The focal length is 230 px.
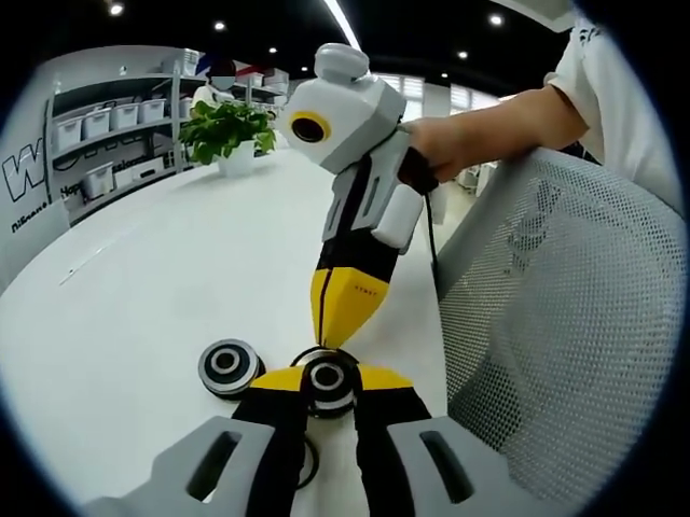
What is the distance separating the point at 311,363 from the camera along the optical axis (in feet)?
0.42

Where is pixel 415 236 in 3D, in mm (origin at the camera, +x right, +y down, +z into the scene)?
(114, -40, 330)

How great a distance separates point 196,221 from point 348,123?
1.200 feet

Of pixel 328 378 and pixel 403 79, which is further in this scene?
pixel 403 79

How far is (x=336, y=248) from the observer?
0.15 meters

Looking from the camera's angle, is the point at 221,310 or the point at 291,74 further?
the point at 291,74

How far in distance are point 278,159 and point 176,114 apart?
172.5 centimetres

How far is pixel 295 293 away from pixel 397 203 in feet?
0.46

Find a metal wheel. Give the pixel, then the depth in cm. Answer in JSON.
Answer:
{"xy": [329, 390], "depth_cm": 11.3}

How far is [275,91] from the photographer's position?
3223 millimetres

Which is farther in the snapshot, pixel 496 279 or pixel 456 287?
pixel 456 287

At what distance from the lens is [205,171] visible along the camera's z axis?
2.962ft

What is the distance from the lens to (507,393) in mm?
107

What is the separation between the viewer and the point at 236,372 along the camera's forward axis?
0.386 feet

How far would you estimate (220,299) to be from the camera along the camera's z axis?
0.645ft

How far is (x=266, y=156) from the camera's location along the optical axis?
1.22 meters

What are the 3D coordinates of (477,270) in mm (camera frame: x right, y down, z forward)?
(135, 8, 196)

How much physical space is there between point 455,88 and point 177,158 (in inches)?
240.01
